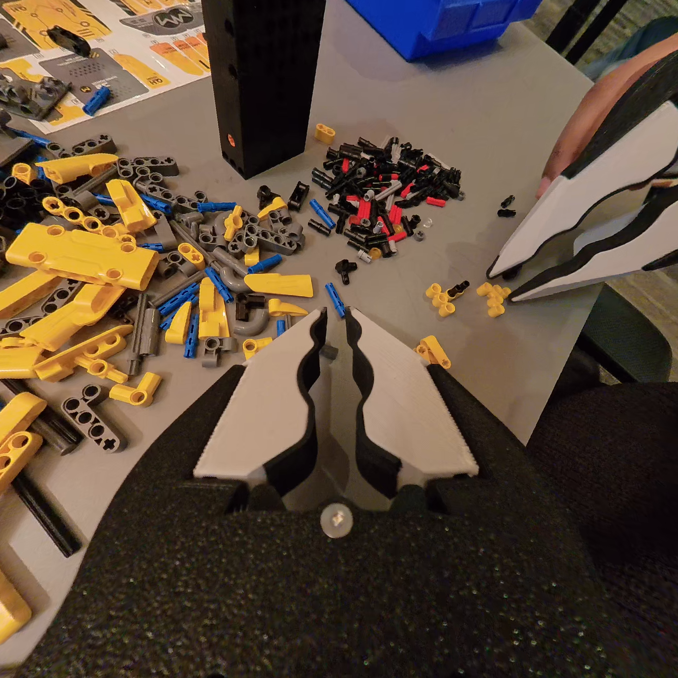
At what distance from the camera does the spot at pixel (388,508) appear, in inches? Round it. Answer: 6
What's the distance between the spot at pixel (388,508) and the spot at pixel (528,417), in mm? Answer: 112
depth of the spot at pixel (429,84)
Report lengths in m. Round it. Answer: 0.29
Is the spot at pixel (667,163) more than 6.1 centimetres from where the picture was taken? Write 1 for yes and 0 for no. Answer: 1
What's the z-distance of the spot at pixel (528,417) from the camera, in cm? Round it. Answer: 19
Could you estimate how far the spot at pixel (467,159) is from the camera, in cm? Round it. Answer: 26
